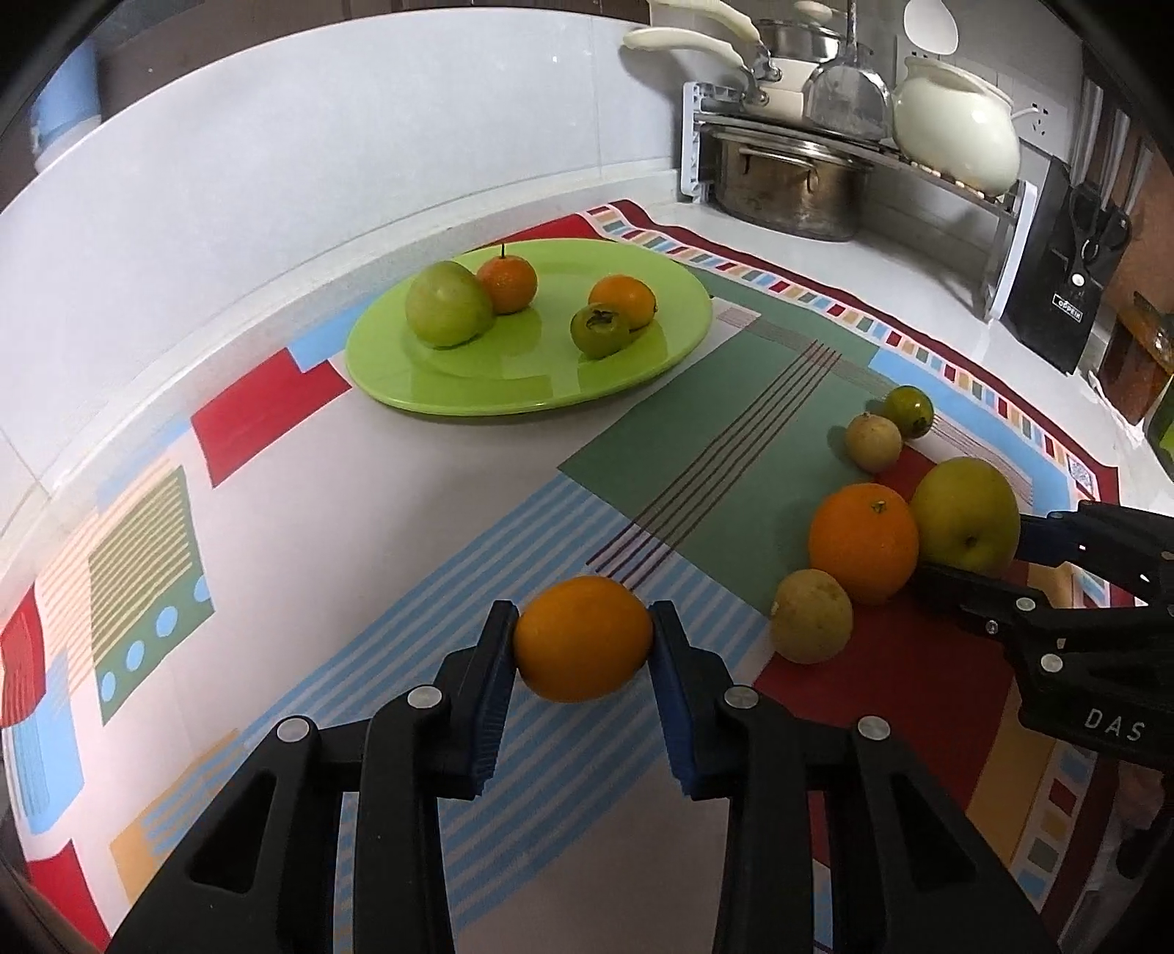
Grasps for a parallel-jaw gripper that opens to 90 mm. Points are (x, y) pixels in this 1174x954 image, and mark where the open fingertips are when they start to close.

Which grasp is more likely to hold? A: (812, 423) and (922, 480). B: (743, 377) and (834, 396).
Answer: A

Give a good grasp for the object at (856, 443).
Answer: [[820, 445], [910, 462]]

